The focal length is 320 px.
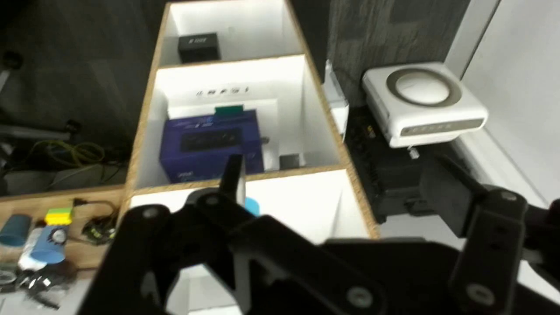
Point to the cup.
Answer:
(252, 206)

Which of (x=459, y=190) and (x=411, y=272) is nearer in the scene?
(x=411, y=272)

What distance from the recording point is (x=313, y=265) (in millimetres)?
77

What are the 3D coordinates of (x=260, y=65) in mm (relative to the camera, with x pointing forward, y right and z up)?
(690, -44, 199)

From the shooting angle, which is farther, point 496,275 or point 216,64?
point 216,64

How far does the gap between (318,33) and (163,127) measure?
0.723 meters

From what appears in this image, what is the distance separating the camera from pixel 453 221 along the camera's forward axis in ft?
0.446

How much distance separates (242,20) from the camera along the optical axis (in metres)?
1.006

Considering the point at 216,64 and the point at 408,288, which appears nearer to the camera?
the point at 408,288

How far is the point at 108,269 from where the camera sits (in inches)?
3.25

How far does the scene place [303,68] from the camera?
69.8 cm

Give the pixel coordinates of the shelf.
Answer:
[302,193]

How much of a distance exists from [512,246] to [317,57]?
117.8 cm

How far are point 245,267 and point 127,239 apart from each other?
35 mm

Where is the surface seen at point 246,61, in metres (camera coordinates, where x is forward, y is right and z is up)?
(0.682, -0.073, 0.206)

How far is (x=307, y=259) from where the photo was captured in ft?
0.260

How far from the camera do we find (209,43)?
0.972 meters

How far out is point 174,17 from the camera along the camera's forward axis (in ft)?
3.214

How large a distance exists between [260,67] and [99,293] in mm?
659
